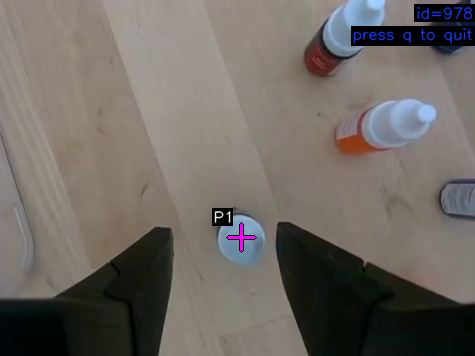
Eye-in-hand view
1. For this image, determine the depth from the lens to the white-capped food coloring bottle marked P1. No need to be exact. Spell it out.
four inches
